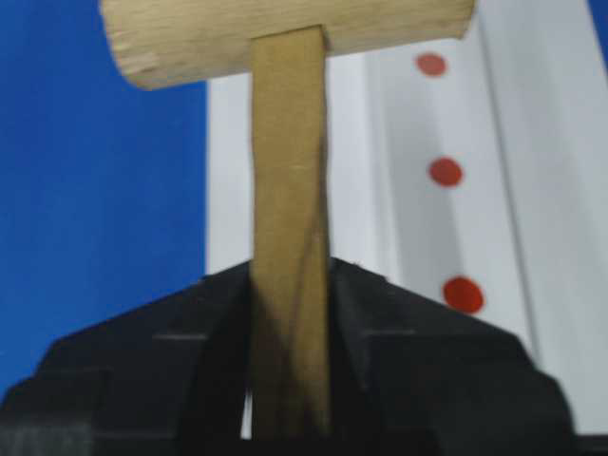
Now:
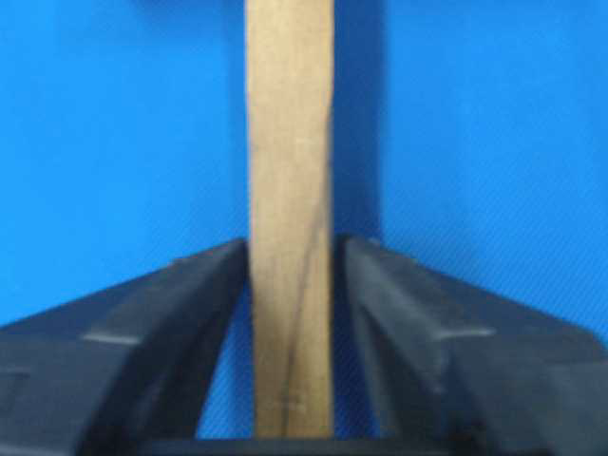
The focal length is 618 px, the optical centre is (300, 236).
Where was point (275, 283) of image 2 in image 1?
moved
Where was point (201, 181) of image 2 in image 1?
out of view
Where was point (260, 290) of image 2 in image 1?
moved
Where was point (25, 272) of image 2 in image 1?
out of view
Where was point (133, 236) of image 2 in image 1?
out of view
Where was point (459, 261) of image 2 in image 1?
[95, 252]
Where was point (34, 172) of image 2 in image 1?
out of view
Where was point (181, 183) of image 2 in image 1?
out of view
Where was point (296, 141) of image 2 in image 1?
moved
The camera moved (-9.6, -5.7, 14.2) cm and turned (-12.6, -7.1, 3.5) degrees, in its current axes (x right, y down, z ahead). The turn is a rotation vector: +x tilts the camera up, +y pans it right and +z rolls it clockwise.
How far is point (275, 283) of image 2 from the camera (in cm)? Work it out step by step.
In image 1: it moved, so can't triangulate
Estimated depth ≈ 13.1 cm
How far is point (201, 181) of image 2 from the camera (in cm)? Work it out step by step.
In image 1: out of view, so can't triangulate
Estimated depth ≈ 15.3 cm
